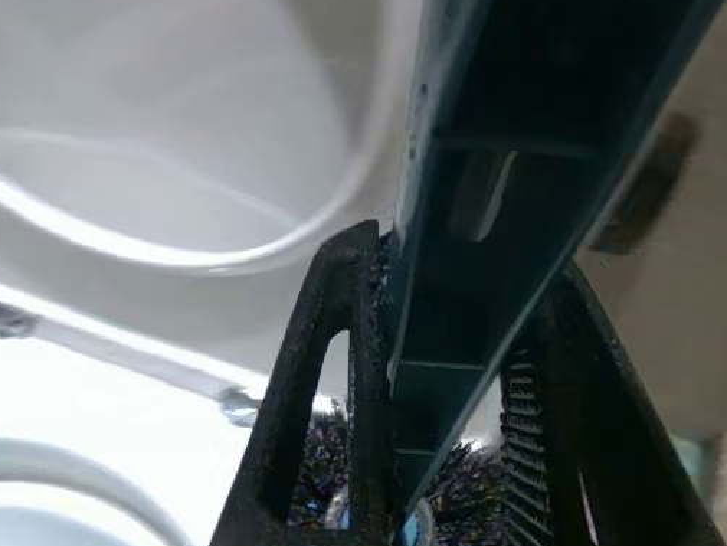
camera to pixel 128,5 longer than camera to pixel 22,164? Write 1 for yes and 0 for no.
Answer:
0
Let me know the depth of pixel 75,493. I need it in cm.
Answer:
53.4 centimetres
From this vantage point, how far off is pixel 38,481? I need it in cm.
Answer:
53.1 centimetres
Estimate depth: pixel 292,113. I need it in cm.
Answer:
37.3 centimetres
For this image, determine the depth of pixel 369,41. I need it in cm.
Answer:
33.6 centimetres
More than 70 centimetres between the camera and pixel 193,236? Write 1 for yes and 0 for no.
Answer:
0
